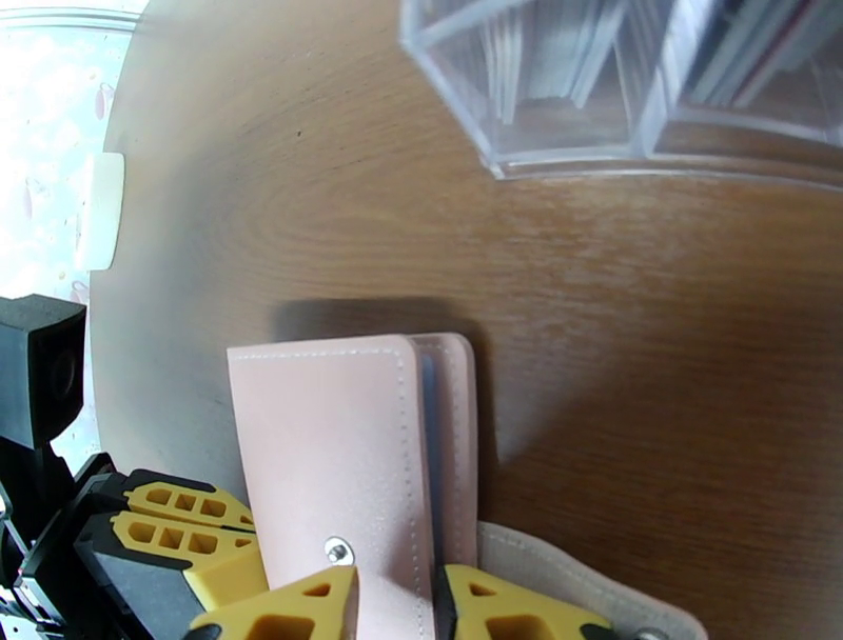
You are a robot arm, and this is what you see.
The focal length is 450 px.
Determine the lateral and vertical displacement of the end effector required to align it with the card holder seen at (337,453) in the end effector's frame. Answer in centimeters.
left by 1.9; up by 2.1

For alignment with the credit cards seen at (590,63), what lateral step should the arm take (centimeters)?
right by 3.1

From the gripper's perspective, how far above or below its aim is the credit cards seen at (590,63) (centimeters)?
up by 10.3

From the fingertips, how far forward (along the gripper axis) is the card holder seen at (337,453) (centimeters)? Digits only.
1.6

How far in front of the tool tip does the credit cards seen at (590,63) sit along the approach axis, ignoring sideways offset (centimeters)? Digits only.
2.6

